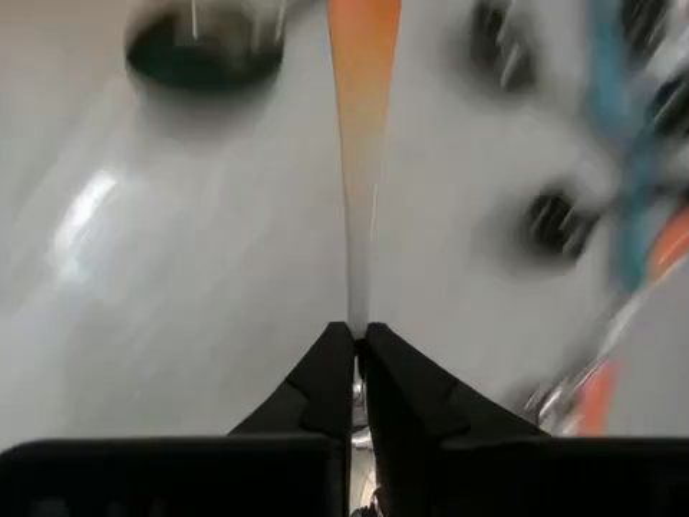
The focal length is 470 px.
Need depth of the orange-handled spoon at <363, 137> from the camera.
19.8cm
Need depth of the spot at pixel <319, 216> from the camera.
18.8cm
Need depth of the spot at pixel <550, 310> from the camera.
22.3cm
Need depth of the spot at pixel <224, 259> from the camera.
17.5cm
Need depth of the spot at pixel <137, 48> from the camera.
15.2cm
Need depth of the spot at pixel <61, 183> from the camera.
15.7cm
